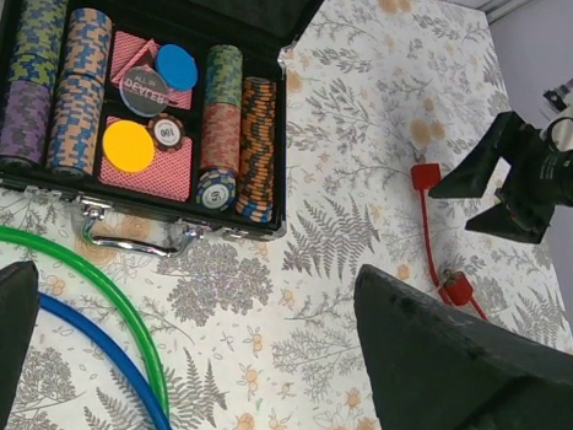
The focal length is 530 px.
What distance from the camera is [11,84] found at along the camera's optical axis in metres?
0.397

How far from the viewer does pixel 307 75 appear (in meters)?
0.666

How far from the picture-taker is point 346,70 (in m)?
0.713

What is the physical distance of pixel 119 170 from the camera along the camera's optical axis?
455 millimetres

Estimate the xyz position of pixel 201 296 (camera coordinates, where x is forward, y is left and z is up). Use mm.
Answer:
(505, 82, -79)

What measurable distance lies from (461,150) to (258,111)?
0.392m

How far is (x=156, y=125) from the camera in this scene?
49.0 cm

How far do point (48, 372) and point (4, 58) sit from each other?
0.263 metres

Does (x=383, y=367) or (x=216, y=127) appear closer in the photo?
(x=383, y=367)

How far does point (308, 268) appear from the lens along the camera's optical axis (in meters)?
0.594

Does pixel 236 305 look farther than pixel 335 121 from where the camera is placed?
No

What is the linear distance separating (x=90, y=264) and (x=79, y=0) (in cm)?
24.5

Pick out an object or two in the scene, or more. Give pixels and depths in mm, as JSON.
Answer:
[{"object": "case", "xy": [167, 211], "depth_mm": 462}]

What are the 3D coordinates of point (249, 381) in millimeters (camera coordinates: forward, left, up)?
(515, 37, -161)

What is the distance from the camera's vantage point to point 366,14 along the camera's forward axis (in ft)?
2.521

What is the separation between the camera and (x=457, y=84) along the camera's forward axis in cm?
85.9

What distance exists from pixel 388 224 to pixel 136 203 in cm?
35.0

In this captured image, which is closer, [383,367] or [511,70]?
[383,367]
